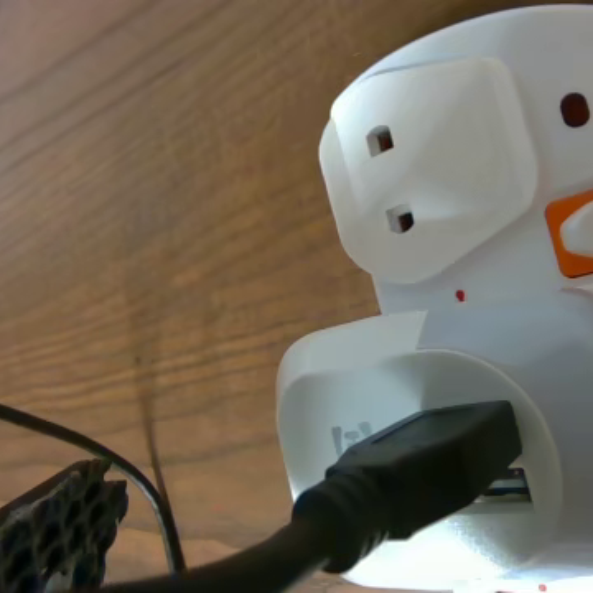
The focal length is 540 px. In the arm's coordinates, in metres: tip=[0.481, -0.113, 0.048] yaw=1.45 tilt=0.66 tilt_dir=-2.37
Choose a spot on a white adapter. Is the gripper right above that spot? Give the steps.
White adapter: at (511, 213)
Spot straight below the gripper: (469, 417)
Gap right in the image: about 0.019 m
Gap up in the image: about 0.051 m
Image right, in the arm's axes = (cos(yaw), sin(yaw)) = (cos(1.45), sin(1.45)) = (0.121, 0.993)
Image up, in the arm's axes = (-sin(yaw), cos(yaw)) = (-0.993, 0.121)
Move = gap right * image right + gap up * image up = 0.019 * (0.121, 0.993) + 0.051 * (-0.993, 0.121) = (-0.048, 0.025) m
Target = tip + move = (0.481, -0.113) + (-0.048, 0.025) = (0.433, -0.088) m
Distance to move = sqrt((-0.048)^2 + 0.025^2) = 0.054 m
Lined up (within 0.02 m)? 0.054 >= 0.02, so no
